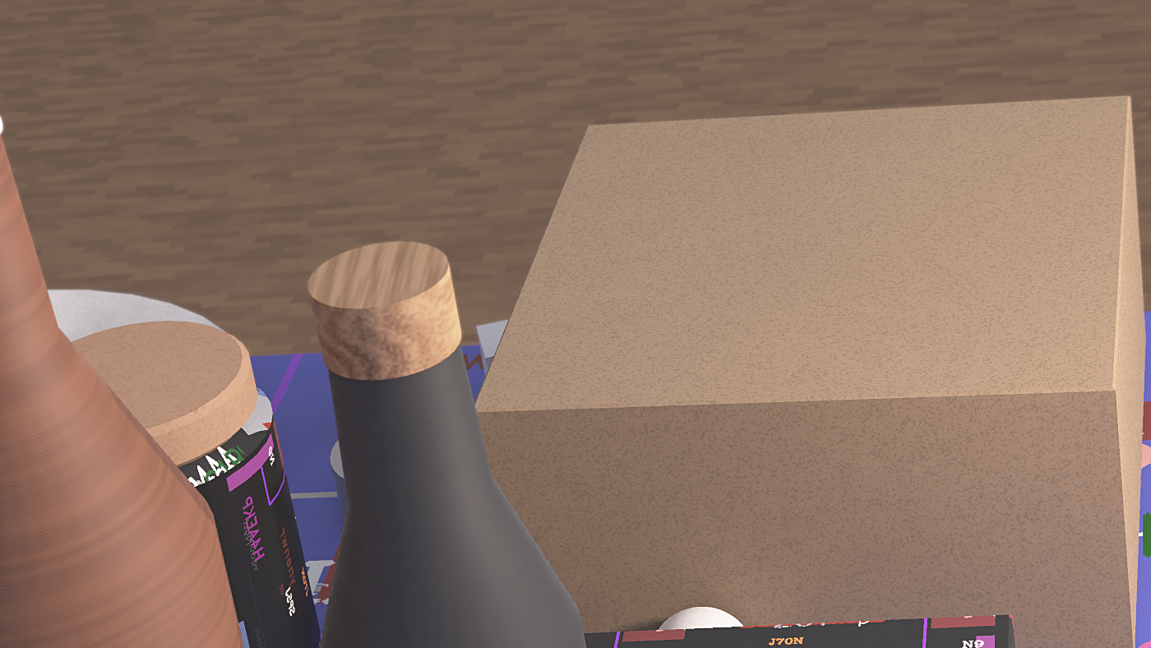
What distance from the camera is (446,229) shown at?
261.7 centimetres

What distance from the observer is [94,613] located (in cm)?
61.6

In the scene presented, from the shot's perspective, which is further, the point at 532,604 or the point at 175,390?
the point at 175,390

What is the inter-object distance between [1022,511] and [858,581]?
53 mm

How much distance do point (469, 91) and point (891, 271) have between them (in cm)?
198.3

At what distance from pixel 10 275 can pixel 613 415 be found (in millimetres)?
290

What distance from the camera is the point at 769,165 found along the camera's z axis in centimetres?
98.7

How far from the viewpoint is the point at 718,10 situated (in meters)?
2.96

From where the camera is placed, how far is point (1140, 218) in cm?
245.3

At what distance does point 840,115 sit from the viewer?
1.01 meters

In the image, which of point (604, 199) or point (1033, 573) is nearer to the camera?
point (1033, 573)

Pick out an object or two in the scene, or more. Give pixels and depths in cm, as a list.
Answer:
- box [837,371]: 86.2 cm

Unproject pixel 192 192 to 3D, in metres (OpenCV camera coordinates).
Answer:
(-0.346, -0.118, 2.760)

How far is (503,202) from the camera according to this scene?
8.690 ft

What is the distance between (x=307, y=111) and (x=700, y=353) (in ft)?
6.68

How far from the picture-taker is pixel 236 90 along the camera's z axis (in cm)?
295.7

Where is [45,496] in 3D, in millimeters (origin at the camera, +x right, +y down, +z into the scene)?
(-106, 35, 613)

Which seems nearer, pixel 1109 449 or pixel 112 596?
pixel 112 596
